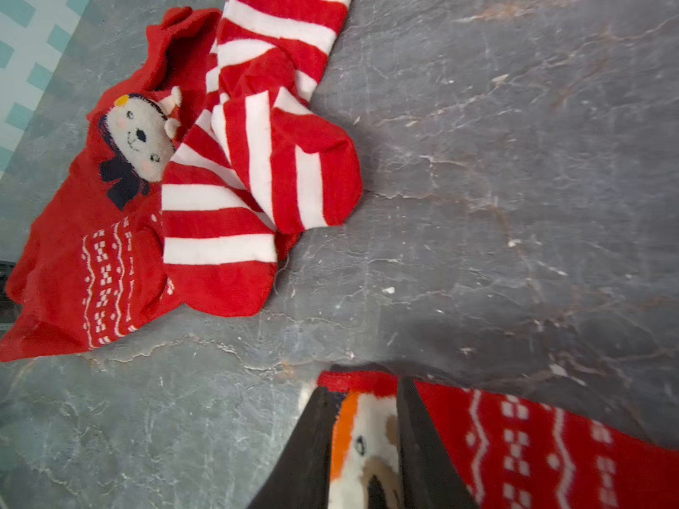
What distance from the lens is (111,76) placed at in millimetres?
316

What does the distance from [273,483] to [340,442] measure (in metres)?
0.053

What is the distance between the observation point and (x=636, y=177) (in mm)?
105

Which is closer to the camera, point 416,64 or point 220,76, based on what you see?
point 416,64

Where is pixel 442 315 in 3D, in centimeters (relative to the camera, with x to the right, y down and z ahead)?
(4.7, 2.5, 12.5)

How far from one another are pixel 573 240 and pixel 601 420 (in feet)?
0.203

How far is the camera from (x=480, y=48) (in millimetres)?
144

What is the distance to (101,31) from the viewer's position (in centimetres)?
35.5

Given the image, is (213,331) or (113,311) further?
(113,311)

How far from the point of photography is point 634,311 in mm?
97

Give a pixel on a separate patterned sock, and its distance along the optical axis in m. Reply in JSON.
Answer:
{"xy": [532, 440], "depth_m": 0.096}

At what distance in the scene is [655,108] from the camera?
0.349 feet

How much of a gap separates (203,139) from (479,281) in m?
0.182

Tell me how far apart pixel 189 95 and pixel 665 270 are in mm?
300

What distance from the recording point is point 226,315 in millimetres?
169

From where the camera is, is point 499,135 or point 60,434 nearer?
point 499,135

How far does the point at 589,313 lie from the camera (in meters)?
0.103

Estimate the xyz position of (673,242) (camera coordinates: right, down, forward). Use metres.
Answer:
(0.124, -0.004, 0.096)
